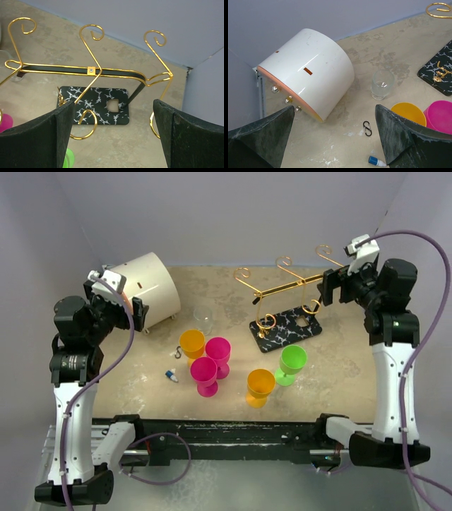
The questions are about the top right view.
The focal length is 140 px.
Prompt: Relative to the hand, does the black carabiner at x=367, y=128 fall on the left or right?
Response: Right.

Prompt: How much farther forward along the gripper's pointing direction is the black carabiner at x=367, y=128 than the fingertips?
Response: Approximately 4.8 in.

